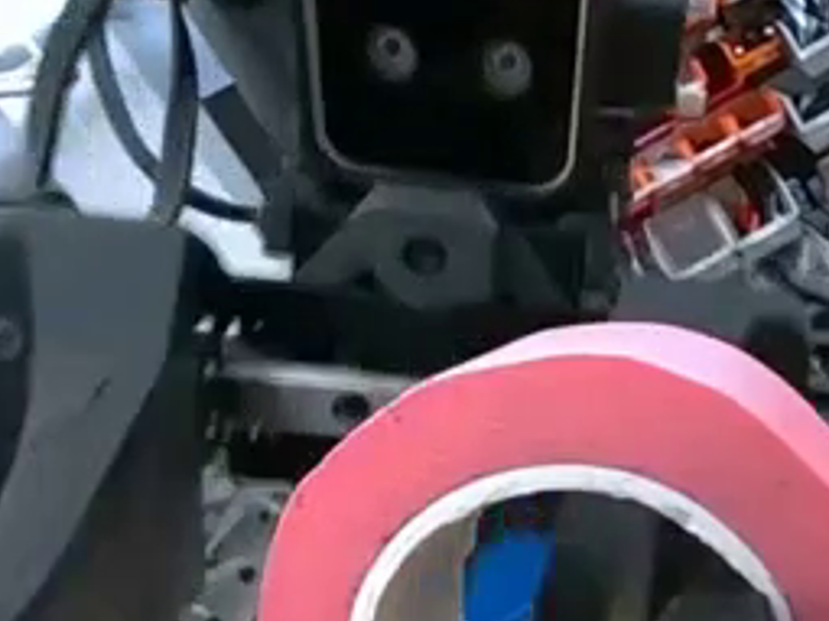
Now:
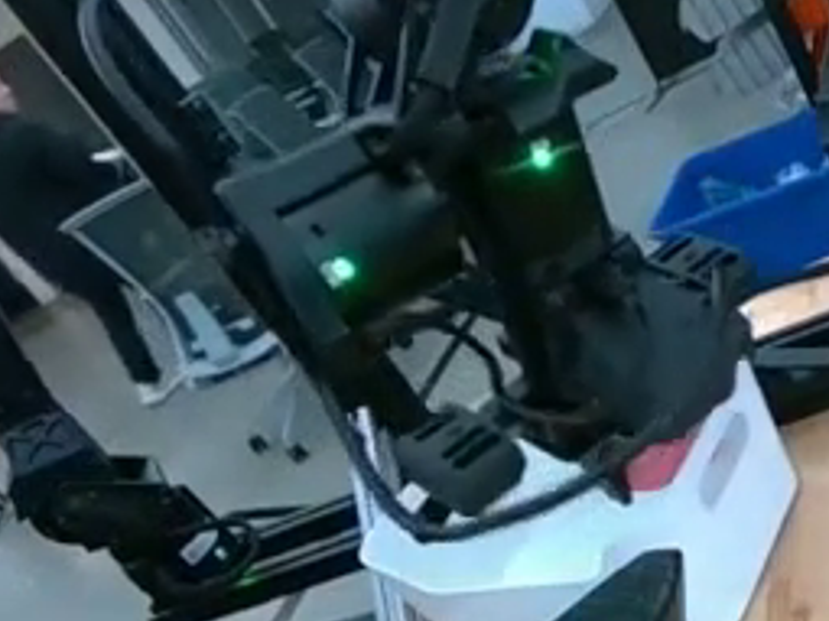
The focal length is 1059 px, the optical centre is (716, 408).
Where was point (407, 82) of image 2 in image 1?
moved
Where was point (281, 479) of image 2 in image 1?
out of view
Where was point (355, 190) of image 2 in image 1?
moved
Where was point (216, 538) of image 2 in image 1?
out of view
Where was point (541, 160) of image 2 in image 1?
moved
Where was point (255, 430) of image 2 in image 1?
out of view
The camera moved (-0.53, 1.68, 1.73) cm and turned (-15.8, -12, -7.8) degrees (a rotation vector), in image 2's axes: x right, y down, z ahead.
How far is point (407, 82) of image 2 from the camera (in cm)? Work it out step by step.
In image 1: it moved, so can't triangulate
Estimated depth ~ 35.0 cm
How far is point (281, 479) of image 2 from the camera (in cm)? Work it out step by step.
In image 1: out of view, so can't triangulate
Estimated depth ~ 345.5 cm
